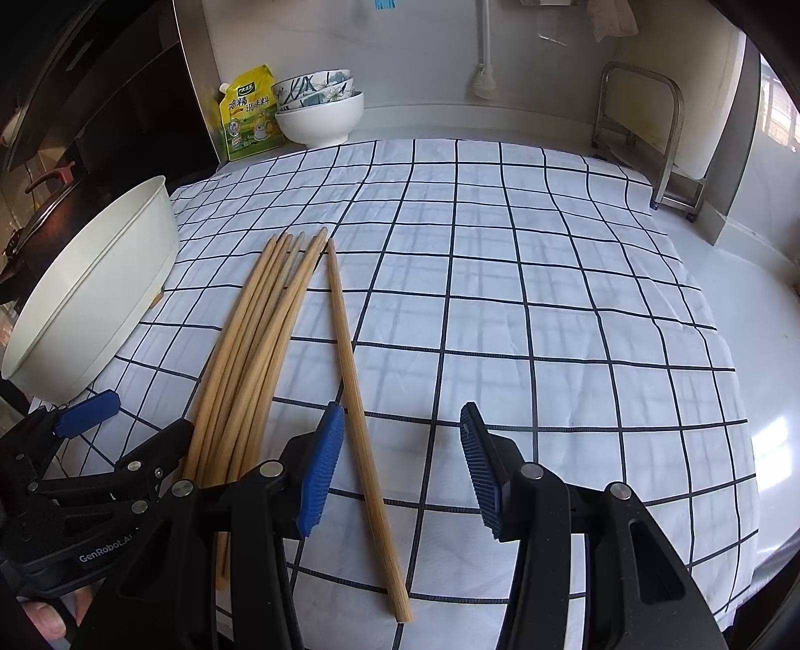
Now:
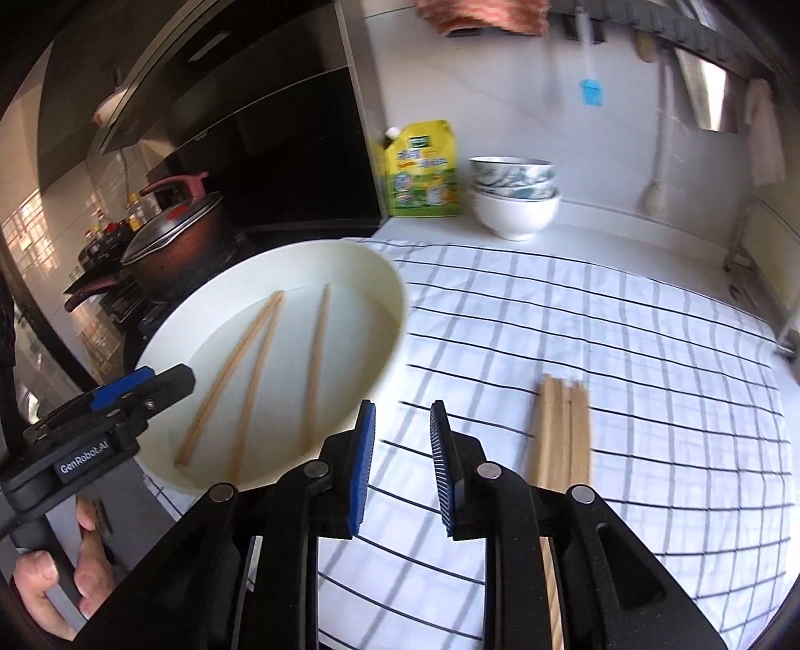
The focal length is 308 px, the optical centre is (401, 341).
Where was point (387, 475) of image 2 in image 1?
[136, 350]
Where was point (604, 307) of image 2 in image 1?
[388, 173]
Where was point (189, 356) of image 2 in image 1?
[56, 309]
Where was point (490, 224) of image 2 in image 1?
[296, 139]
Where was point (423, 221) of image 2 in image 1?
[253, 157]
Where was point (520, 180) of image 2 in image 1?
[308, 88]
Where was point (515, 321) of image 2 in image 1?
[281, 204]
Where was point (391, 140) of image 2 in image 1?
[224, 94]
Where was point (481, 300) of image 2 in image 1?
[260, 197]
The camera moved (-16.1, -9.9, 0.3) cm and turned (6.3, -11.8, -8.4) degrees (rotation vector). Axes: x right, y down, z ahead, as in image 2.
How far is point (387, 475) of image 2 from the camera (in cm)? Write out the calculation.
Match in image 1: (136, 350)
Lens distortion: too large to triangulate
Depth by eye ≈ 21.4 cm
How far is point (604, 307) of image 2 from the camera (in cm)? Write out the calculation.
Match in image 1: (388, 173)
Lens distortion: too large to triangulate
Depth by eye ≈ 29.4 cm
